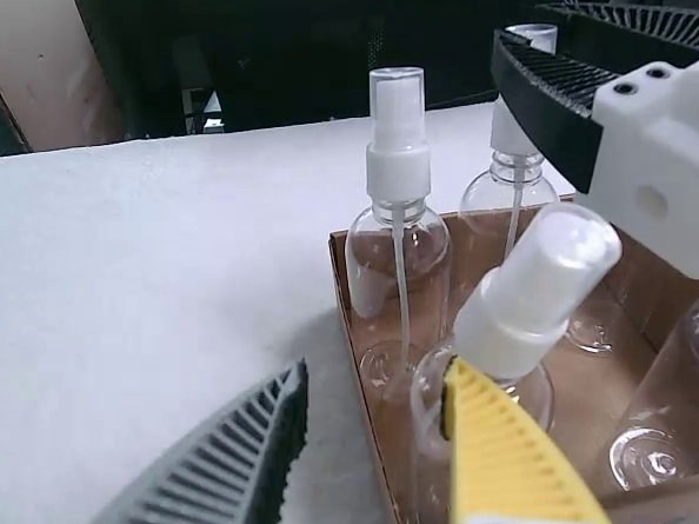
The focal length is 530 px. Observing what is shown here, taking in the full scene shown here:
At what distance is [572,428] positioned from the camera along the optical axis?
0.804 feet

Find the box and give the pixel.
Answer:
(381, 457)

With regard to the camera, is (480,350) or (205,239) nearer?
(480,350)

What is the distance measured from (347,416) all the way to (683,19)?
209mm

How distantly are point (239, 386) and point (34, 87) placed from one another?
3.596 feet

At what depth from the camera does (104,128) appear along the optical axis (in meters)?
1.365

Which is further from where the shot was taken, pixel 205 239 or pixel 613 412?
pixel 205 239

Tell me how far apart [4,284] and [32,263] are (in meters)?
0.022

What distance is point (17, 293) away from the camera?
0.340 metres

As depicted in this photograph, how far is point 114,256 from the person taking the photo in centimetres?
36.3

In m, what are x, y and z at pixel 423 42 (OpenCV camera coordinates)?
(0.082, -0.245, 0.594)

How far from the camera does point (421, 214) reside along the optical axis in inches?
8.01

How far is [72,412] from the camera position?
0.887 feet

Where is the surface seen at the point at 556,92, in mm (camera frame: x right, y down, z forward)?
(58, -48, 150)

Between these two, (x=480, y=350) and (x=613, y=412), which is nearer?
(x=480, y=350)

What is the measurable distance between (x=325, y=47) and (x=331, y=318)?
0.395m

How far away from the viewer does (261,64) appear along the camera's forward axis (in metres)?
0.622

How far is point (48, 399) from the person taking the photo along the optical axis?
27.7 centimetres
